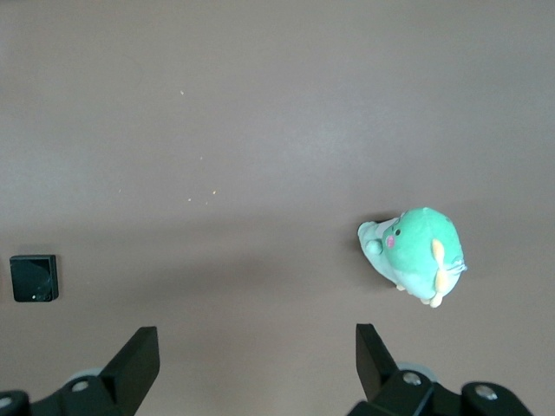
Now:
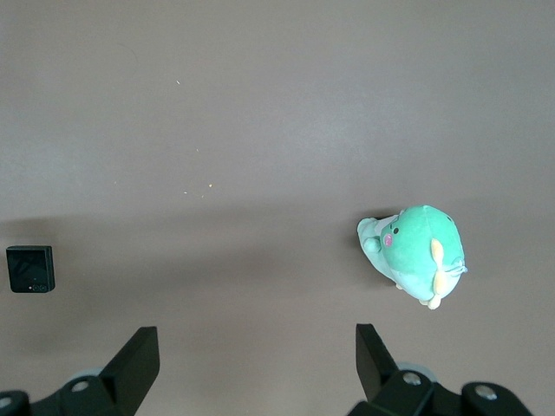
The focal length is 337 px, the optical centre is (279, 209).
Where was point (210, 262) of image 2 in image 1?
[214, 267]
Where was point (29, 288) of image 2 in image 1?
[33, 297]
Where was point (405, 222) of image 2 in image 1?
[406, 224]
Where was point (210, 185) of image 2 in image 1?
[214, 192]
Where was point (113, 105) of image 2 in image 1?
[117, 115]
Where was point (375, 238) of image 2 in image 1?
[376, 241]
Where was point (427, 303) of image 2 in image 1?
[429, 302]
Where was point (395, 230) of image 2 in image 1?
[397, 232]
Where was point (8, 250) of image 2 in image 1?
[11, 259]
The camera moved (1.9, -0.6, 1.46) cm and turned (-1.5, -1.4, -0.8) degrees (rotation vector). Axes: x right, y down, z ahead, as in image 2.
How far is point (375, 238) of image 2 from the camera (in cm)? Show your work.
Match in image 1: (376, 241)
Lens distortion: small
With the camera's turn undone = (376, 241) rotated by (1.5, 1.4, 0.8) degrees = (384, 234)
Shift in x = 384 - 375 = 9 px, too small to triangulate
Depth ~ 48.4 cm
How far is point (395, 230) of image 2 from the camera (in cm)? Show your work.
Match in image 1: (397, 232)
Lens distortion: small
With the camera's turn undone = (397, 232) rotated by (1.5, 1.4, 0.8) degrees = (406, 225)
Shift in x = 406 - 395 = 11 px
Pixels from centre = 406 - 279 = 127 px
Depth = (focal length * move right - pixels from centre * move ahead) / shift = (337 * 1.9 - 127 * 1.46) / 11 = (640.3 - 185.42) / 11 = 454.88 / 11 = 41.4 cm
